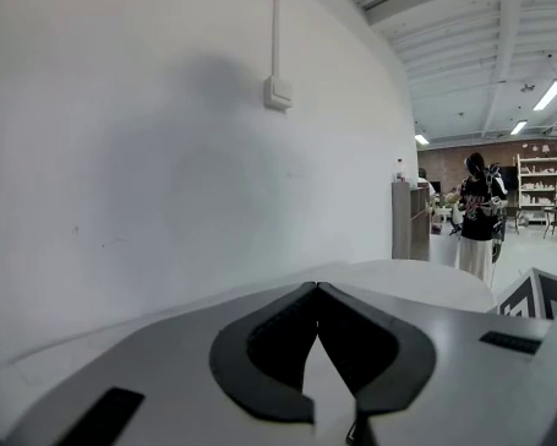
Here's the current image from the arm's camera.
For this image, determine the depth of the point at [420, 218]. Use centimeters. Format: JSON
Answer:
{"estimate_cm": 132.9}
Give an estimate of the distance between the point at [432, 244] and the point at [178, 206]. Use centimeters. Format: JSON
Answer:
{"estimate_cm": 228.6}
How far does the camera sit from the point at [178, 206]? Use centimeters. Format: JSON
Answer:
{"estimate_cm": 43.0}
How far does the camera sit from the point at [380, 93]? Use centimeters. Format: JSON
Answer:
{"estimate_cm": 99.3}
